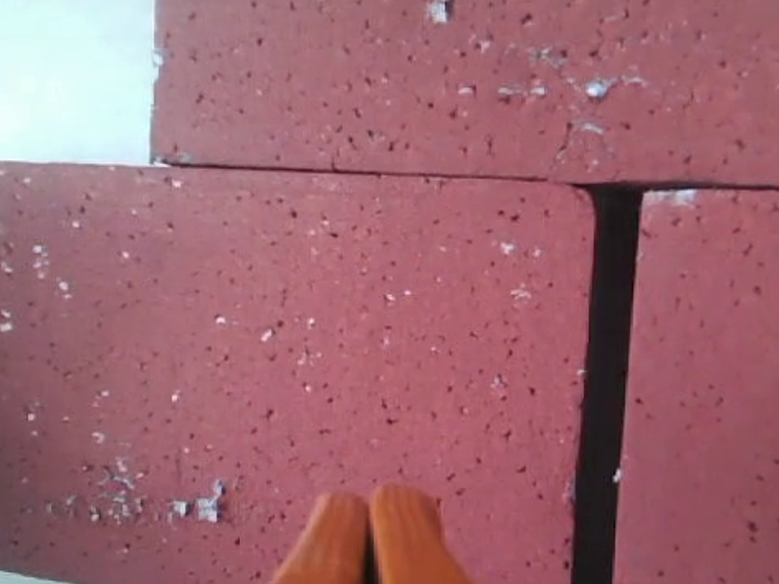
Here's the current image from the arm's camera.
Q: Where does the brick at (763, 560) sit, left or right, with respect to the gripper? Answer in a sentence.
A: With the gripper as reference, the brick at (763, 560) sits to the right.
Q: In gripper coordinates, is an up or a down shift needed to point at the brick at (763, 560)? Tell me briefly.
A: Shift down.
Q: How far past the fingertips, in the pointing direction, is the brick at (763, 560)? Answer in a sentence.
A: The remaining forward travel before the fingers are even with the brick at (763, 560) is 2.1in.
